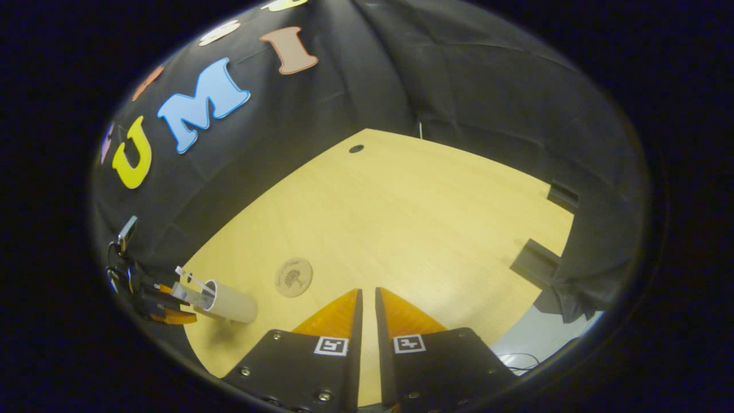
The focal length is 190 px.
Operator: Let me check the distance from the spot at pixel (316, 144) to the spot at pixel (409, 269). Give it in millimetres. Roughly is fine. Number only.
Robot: 656
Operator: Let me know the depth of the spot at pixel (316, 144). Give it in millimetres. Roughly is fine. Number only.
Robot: 691
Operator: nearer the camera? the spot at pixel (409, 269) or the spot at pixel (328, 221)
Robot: spot at pixel (409, 269)
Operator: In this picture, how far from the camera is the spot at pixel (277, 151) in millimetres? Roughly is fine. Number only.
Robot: 613
